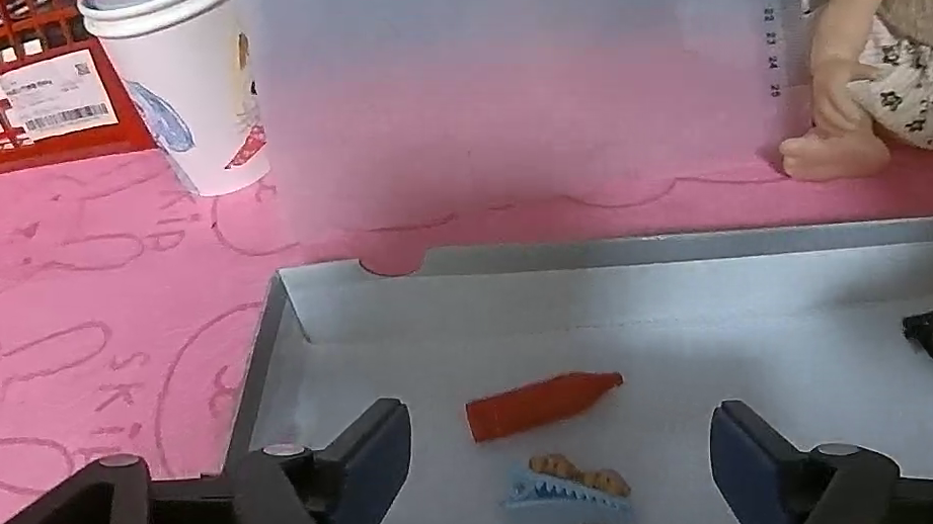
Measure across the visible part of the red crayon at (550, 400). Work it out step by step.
Real span ≈ 4.8 cm
Opposite edges: (468, 427), (622, 377)
Span in the image = √((622 - 468)² + (427 - 377)²) = 162 px
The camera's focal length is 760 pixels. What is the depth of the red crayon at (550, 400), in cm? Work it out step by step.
Depth = focal length × real span / span in the image = 760 × 4.8 / 162 = 22.5 cm
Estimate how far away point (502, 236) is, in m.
0.286
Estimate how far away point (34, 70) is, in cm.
30.2
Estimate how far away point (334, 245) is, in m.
0.283
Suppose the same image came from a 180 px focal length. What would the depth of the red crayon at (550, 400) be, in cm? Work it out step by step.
Depth = focal length × real span / span in the image = 180 × 4.8 / 162 = 5.3 cm
